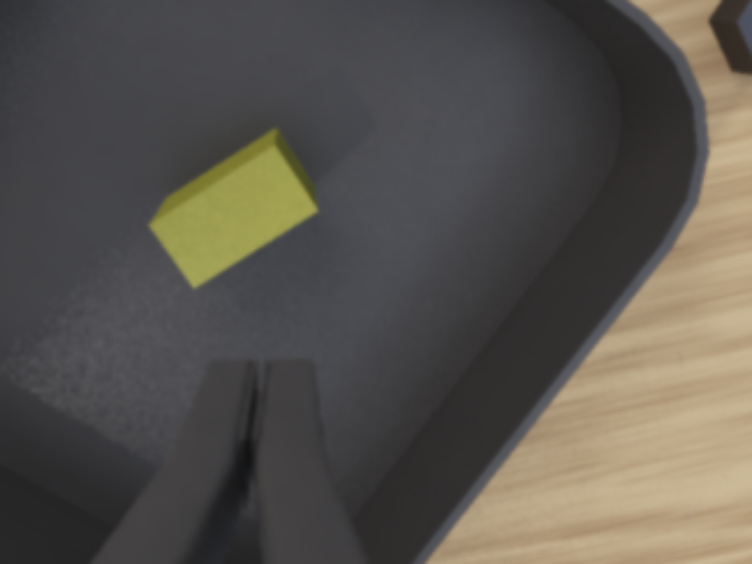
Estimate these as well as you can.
Tell me how much farther the gripper must advance to line up with the block at pixel (234, 209).
a) 14 centimetres
b) 3 centimetres
c) 6 centimetres
a)

Sighting down the gripper, is the bin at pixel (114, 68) within 3.5 centimetres of that line?
a) No
b) Yes
a)

In which direction and by how much should the end effector translate sideways to align with the block at pixel (234, 209)? Round it.
left 2 centimetres

From the jaws, how far left or right is the spot at pixel (24, 227)?
a) right 10 centimetres
b) left 10 centimetres
b)

Could you work out how far sideways the hand has to go to line up with the spot at pixel (598, 451)?
a) left 13 centimetres
b) right 13 centimetres
b)

